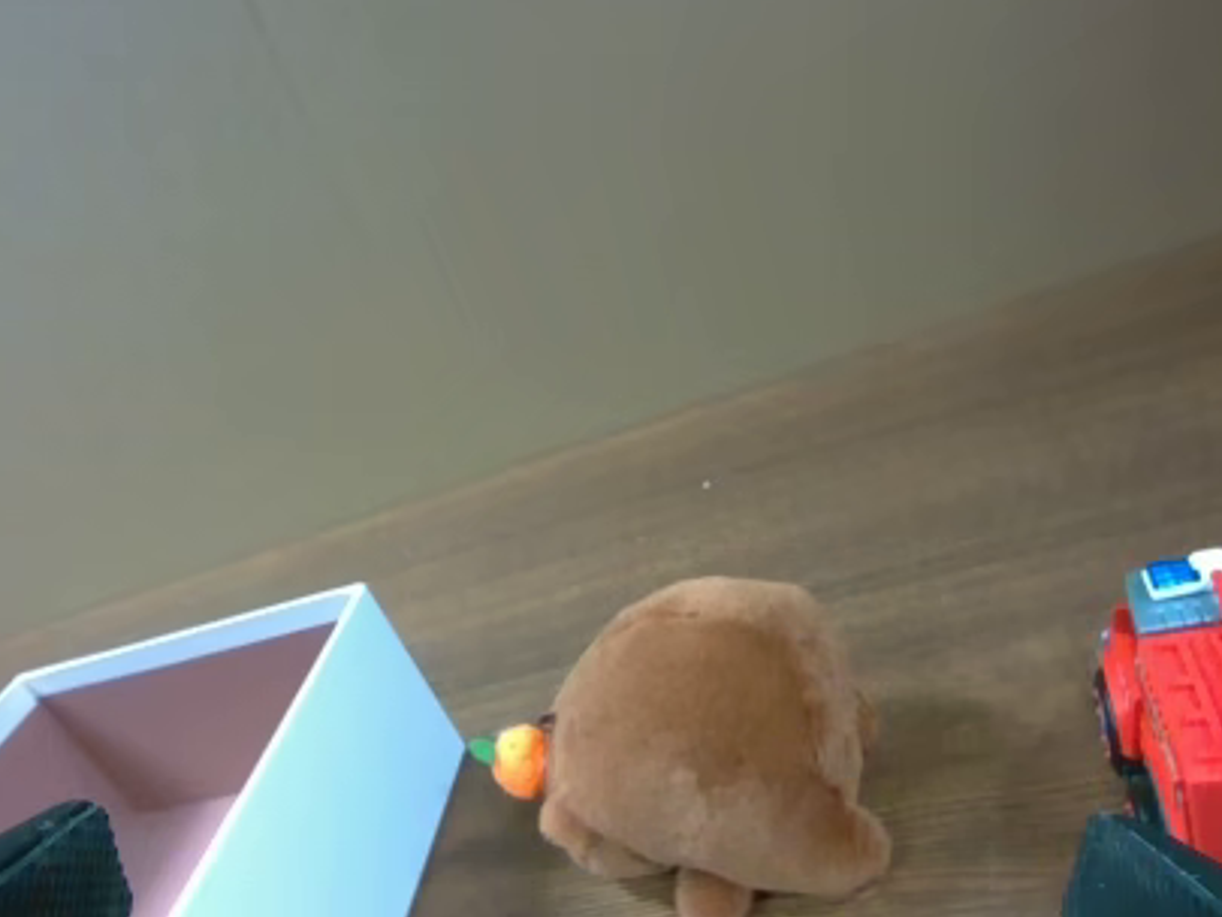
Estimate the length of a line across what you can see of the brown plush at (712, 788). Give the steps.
Real size ~ 9.9 cm
Edge pixels: (645, 599), (753, 903)
Size in pixels = sqrt((753 - 645)**2 + (903 - 599)**2) = 323 px
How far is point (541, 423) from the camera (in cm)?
64.7
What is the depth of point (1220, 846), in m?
0.207
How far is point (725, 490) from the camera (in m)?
0.522
